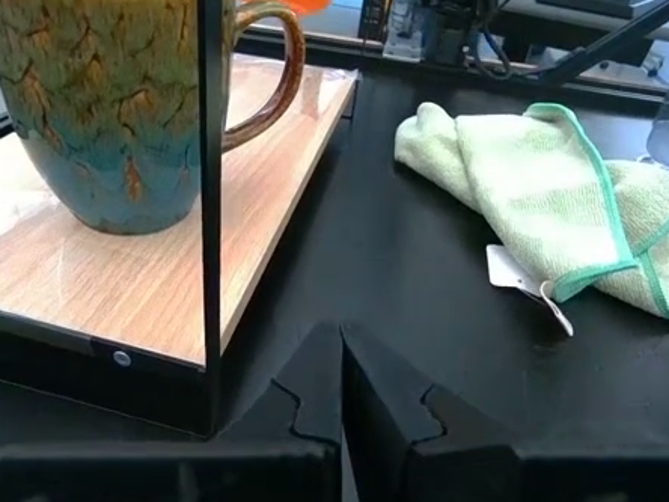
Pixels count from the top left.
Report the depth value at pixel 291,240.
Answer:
around 32.9 cm
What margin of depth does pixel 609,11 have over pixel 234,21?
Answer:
around 66.1 cm
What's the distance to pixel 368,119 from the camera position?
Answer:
around 52.2 cm
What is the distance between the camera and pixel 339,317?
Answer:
around 27.6 cm
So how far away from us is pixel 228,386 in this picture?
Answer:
around 22.7 cm
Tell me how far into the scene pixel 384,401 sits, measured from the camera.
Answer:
around 6.9 cm
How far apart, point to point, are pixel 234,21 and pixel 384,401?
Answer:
around 18.6 cm
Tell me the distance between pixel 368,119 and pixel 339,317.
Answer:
around 30.4 cm
